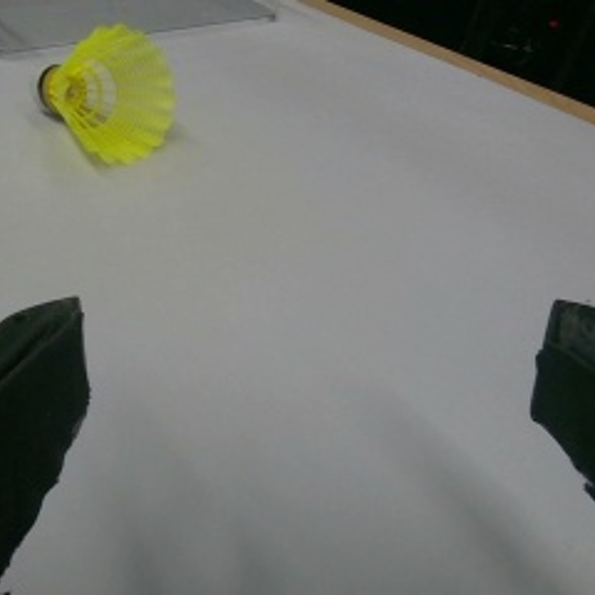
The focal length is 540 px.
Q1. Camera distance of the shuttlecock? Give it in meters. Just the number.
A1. 0.28

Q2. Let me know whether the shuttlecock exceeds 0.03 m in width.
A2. yes

